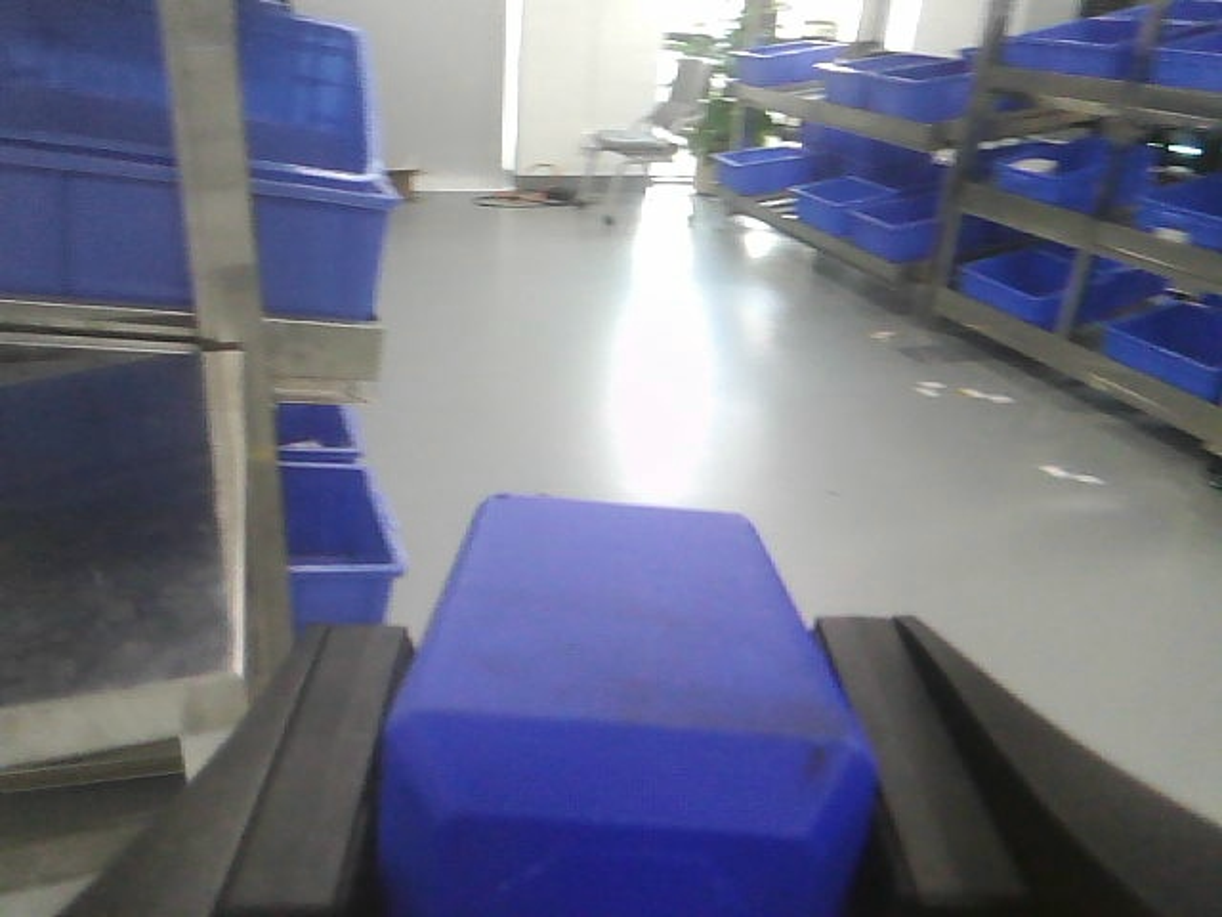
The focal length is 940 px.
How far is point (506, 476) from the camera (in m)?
2.80
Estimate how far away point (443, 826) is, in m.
0.07
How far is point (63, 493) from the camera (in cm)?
66.8
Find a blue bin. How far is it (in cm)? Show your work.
Pixel: (625, 734)
Edge pixels: (392, 706), (846, 706)
Size in the image = 846 - 392 = 454 px
Real size ≈ 3.9 cm
Distance from the camera = focal length · real size / size in the image = 940 · 3.9 / 454 = 8.1 cm
